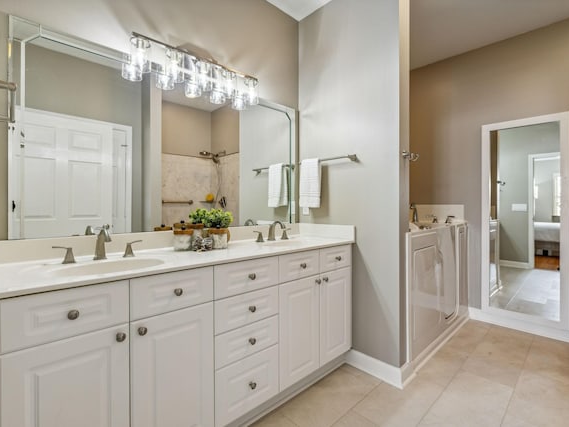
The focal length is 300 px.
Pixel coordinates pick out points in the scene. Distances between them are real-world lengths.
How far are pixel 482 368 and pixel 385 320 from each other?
0.81 meters

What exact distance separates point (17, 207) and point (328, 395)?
1.88 metres

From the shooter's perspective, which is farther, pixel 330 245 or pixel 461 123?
pixel 461 123

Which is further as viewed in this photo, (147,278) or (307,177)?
(307,177)

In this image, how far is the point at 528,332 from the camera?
258 centimetres

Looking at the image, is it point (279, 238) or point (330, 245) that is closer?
point (330, 245)

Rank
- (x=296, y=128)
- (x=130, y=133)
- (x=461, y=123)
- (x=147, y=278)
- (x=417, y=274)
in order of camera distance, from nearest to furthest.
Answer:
1. (x=147, y=278)
2. (x=130, y=133)
3. (x=417, y=274)
4. (x=296, y=128)
5. (x=461, y=123)

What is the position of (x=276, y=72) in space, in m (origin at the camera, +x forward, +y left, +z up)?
(2.36, 0.06, 1.13)

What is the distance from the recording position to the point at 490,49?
9.29 ft

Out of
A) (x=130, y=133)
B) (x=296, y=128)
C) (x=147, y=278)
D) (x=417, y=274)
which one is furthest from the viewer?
(x=296, y=128)

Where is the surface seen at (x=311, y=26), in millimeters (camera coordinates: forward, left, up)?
(2417, -224, 1534)

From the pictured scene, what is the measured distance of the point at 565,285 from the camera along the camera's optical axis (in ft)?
7.84

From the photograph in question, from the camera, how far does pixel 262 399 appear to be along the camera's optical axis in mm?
1495

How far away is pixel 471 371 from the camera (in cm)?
198

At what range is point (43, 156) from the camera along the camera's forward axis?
55.5 inches

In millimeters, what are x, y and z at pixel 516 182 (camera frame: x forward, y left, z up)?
(2727, -2190, 291)

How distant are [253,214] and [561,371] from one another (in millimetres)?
2386

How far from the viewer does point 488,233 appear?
9.25 feet

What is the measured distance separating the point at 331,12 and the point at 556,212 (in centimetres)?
251

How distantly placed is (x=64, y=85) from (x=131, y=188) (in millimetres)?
569

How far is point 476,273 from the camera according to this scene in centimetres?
291

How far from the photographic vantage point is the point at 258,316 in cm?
148

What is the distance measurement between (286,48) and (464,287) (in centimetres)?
278
